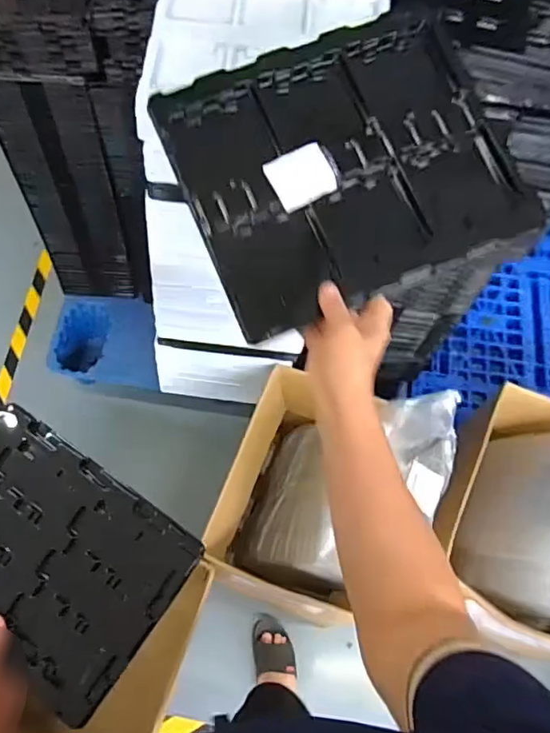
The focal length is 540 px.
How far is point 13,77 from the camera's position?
0.983 meters

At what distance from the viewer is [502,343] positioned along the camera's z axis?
1.635 meters

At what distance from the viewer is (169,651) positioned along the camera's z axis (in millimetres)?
931

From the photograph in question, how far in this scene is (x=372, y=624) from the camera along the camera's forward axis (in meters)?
0.460

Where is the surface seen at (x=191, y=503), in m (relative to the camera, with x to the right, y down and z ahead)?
(-0.266, 0.436, 1.640)

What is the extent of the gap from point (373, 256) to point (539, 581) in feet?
2.744

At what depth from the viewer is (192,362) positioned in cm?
140.6

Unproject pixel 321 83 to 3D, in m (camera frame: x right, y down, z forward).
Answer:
(0.042, -0.287, 0.616)

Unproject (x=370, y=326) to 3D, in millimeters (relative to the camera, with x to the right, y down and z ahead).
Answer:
(85, -33, 530)

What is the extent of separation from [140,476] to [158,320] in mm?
702

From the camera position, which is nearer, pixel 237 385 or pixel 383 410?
pixel 383 410

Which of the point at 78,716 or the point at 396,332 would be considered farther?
the point at 396,332

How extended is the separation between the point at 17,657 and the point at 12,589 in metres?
0.069

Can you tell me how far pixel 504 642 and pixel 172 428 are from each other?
102.2 cm

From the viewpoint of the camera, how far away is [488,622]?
106.7cm

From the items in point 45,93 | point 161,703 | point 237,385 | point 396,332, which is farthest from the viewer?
point 237,385

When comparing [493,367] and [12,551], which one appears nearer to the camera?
[12,551]

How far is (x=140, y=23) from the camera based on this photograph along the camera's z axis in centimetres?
90.3

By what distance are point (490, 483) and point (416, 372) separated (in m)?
0.355

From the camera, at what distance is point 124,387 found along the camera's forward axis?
160.0 centimetres

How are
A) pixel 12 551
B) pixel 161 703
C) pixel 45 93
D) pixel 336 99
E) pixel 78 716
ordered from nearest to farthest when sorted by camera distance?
pixel 78 716, pixel 12 551, pixel 336 99, pixel 161 703, pixel 45 93

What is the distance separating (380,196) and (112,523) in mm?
434

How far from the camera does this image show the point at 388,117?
0.619 meters
